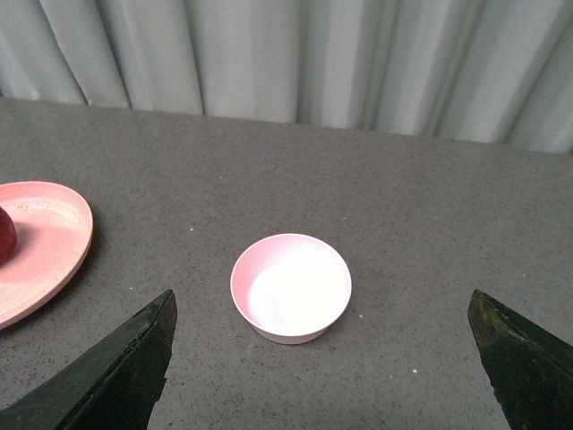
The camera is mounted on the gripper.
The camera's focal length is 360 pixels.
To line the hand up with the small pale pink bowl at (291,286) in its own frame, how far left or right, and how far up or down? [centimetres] Move 0.4 centimetres to the left and 19.6 centimetres down.
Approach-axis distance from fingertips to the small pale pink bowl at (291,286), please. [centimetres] About 23.3 centimetres.
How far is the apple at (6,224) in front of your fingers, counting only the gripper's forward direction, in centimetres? 26.9 centimetres along the approach axis.
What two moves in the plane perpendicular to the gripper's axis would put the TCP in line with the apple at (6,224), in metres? To line the gripper up with the apple at (6,224) in its own frame, it should move 0.329 metres to the left and 0.137 metres down.
